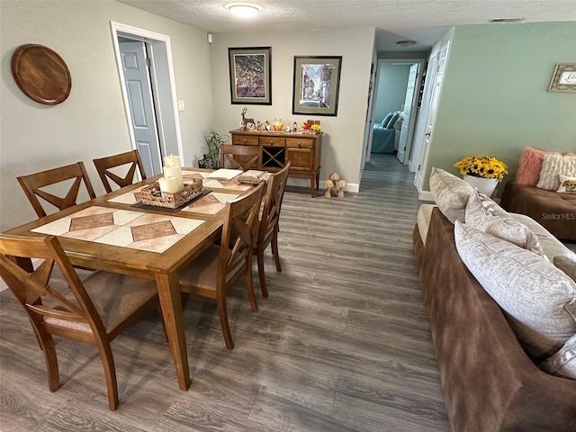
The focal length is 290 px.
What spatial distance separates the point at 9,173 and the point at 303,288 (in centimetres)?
237

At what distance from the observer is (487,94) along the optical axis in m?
3.65

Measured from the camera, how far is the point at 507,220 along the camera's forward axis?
1.36 meters

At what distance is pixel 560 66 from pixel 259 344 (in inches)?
174

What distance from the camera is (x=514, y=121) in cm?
367

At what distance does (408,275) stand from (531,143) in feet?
9.18

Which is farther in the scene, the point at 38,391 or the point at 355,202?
the point at 355,202

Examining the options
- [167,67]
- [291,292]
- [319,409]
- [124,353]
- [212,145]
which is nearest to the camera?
[319,409]

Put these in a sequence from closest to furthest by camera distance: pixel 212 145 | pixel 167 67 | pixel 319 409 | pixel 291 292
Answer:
pixel 319 409, pixel 291 292, pixel 167 67, pixel 212 145

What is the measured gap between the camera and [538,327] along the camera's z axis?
972 mm

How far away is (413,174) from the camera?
18.5ft

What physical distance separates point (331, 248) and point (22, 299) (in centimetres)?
225

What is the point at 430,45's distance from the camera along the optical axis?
16.2 feet

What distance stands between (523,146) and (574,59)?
3.30 ft

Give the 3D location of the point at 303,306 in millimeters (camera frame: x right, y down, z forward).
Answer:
(112, 646, 2082)

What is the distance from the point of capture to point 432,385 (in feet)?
5.03

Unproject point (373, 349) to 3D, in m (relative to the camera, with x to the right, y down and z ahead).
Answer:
(0.51, 0.80, 1.75)

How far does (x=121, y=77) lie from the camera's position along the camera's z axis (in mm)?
3008

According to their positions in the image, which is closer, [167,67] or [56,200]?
[56,200]

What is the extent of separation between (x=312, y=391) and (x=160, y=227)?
1148 mm

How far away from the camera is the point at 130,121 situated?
10.5 feet

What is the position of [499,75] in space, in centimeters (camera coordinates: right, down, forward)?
(257, -171, 354)

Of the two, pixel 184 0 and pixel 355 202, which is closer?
pixel 184 0
